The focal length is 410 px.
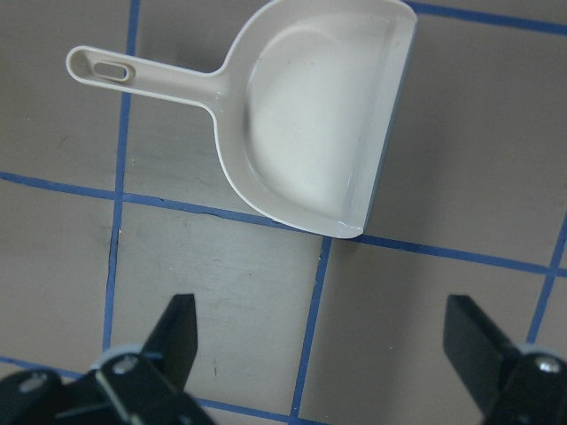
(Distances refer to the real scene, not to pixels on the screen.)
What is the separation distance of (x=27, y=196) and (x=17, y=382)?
47.0 cm

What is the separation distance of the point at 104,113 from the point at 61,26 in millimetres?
105

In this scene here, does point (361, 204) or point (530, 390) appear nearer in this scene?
point (530, 390)

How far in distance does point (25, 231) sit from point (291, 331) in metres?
0.344

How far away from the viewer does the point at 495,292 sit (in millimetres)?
455

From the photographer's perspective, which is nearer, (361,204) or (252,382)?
(361,204)

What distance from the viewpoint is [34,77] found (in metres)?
0.466

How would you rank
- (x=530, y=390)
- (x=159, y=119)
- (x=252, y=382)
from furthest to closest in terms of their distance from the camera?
(x=252, y=382) → (x=159, y=119) → (x=530, y=390)

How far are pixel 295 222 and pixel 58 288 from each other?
310 mm

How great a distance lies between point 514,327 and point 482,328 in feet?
1.328

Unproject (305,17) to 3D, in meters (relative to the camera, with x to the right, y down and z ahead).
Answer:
(0.018, -0.199, 0.421)

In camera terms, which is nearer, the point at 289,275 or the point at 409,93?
the point at 409,93

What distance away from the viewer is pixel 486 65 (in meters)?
0.431

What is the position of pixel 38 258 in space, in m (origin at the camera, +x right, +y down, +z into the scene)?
(-0.304, 0.059, 0.499)

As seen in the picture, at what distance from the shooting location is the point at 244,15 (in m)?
0.435

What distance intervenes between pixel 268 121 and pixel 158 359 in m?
0.353

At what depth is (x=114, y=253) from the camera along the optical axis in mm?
492

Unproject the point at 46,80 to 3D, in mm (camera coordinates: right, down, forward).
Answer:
(-275, -149, 465)

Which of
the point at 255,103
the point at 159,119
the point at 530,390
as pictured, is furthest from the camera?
the point at 159,119

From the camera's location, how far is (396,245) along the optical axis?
1.509 ft

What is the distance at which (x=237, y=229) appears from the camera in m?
0.475

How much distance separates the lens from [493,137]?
434 millimetres

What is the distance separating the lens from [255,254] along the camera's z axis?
476mm
